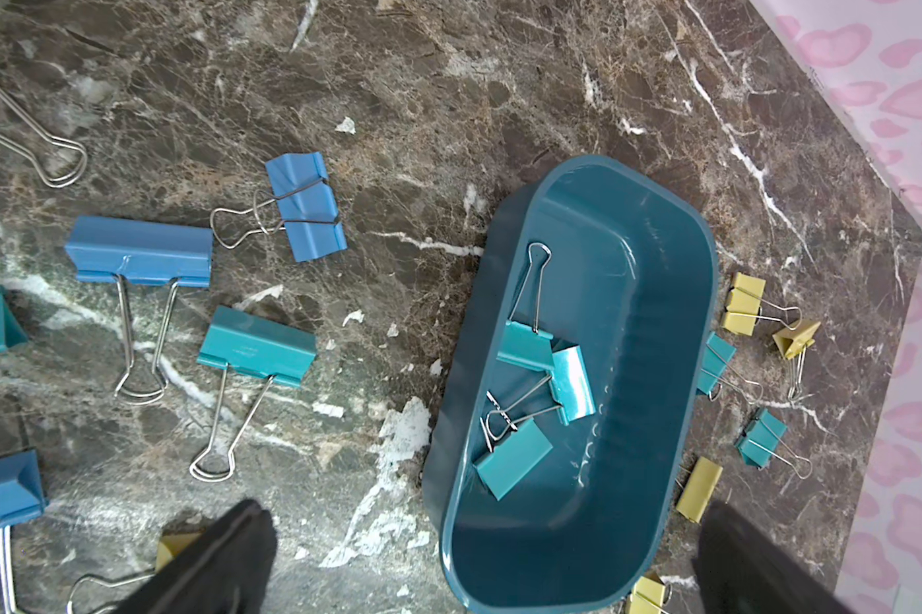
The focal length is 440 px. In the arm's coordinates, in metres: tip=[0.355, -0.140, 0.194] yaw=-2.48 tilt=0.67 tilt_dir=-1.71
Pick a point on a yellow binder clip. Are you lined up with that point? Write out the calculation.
Yellow binder clip: pixel (744, 302)
Spot straight below the gripper: (323, 363)
Error right in the image ≈ 0.365 m
Error up in the image ≈ 0.019 m
Image right, in the arm's axes = (cos(yaw), sin(yaw)) = (cos(-2.48), sin(-2.48)) = (-0.789, -0.614)
Image up, in the arm's axes = (-sin(yaw), cos(yaw)) = (0.614, -0.789)
Move = error right × image right + error up × image up = 0.365 × (-0.789, -0.614) + 0.019 × (0.614, -0.789) = (-0.276, -0.239) m
Goal = tip + move = (0.355, -0.140) + (-0.276, -0.239) = (0.079, -0.379) m
Distance to move = √((-0.276)² + (-0.239)²) = 0.365 m
Lined up (within 0.02 m)? 0.365 ≥ 0.02, so no
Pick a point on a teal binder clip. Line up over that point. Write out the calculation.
Teal binder clip: pixel (252, 346)
Spot straight below the gripper: (323, 363)
Error right in the image ≈ -0.036 m
Error up in the image ≈ 0.015 m
Image right, in the arm's axes = (cos(yaw), sin(yaw)) = (cos(-2.48), sin(-2.48)) = (-0.789, -0.614)
Image up, in the arm's axes = (-sin(yaw), cos(yaw)) = (0.614, -0.789)
Move = error right × image right + error up × image up = -0.036 × (-0.789, -0.614) + 0.015 × (0.614, -0.789) = (0.038, 0.010) m
Goal = tip + move = (0.355, -0.140) + (0.038, 0.010) = (0.393, -0.130) m
Distance to move = √(0.038² + 0.010²) = 0.039 m
Lined up before moving (within 0.02 m)? 0.039 ≥ 0.02, so no
